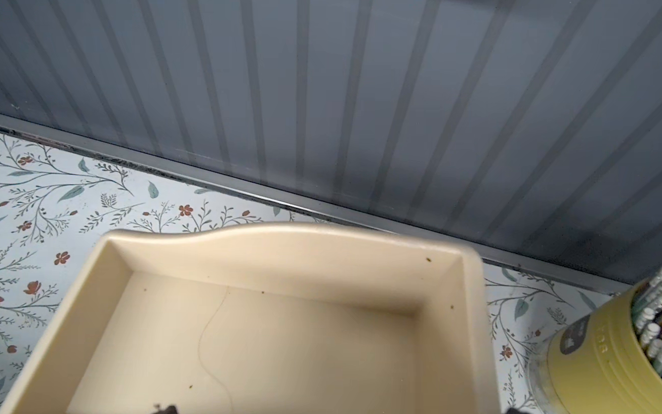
The spot at pixel (547, 247) and the spot at pixel (224, 337) differ in depth, and the closer of them is the spot at pixel (224, 337).
From the lens, the spot at pixel (608, 157) is about 0.361 metres away.
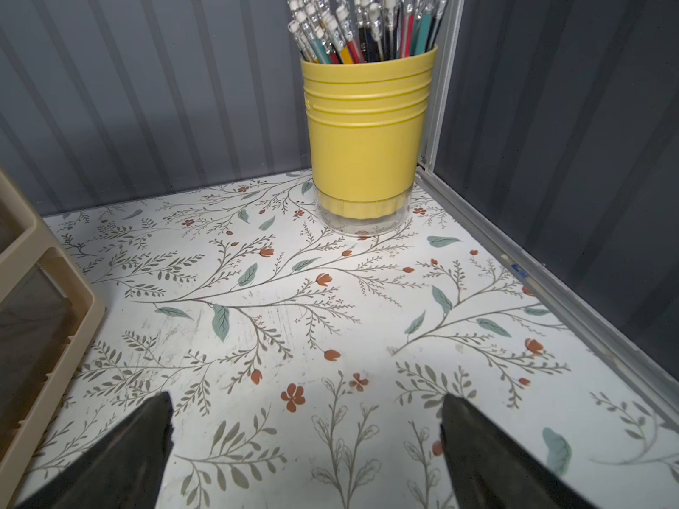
The spot at pixel (176, 471) and the spot at pixel (617, 409) differ in depth, and the closer of them is the spot at pixel (176, 471).
From the lens, the spot at pixel (93, 209) is about 0.372 metres away.
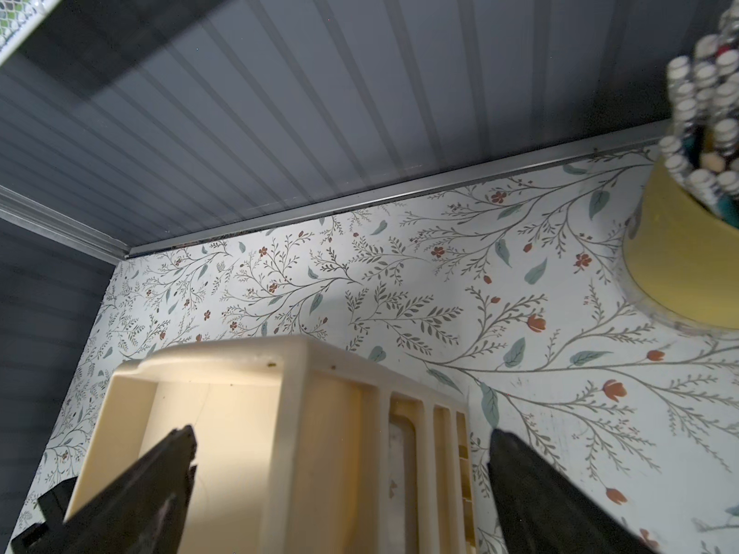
The spot at pixel (152, 289) and the spot at pixel (439, 177) differ in depth, and the closer of them is the spot at pixel (439, 177).
From the lens, the spot at pixel (169, 320) is about 0.571 metres away.
